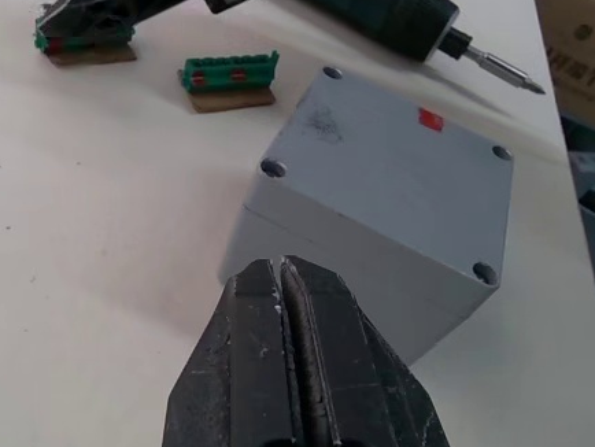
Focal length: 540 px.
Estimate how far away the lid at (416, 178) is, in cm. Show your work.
Actual size ≈ 7.6 cm
Edge pixels: (291, 118), (506, 222)
Size in the image = √((506 − 291)² + (222 − 118)²) = 239 px
Depth = focal length × actual size / size in the image = 540 × 7.6 / 239 = 17.2 cm
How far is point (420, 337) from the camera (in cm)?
17.1
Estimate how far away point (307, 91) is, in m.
0.190
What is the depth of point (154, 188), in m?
0.219
